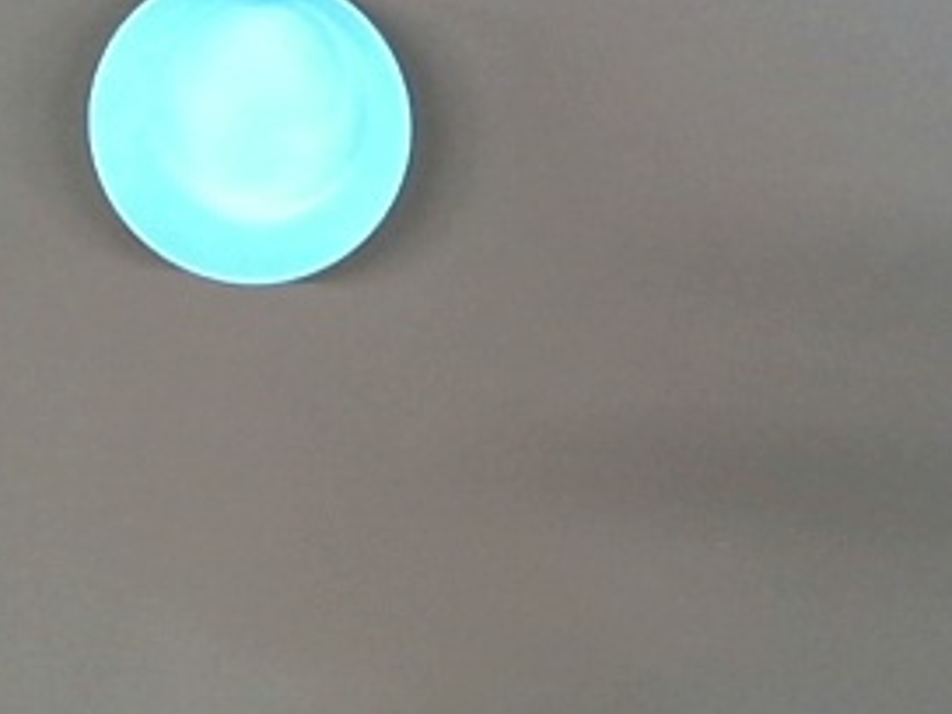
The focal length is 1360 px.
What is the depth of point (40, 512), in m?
0.592
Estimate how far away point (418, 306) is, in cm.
56.8
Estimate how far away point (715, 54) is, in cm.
54.1
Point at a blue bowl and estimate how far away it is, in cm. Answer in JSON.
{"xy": [246, 103], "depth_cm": 54.1}
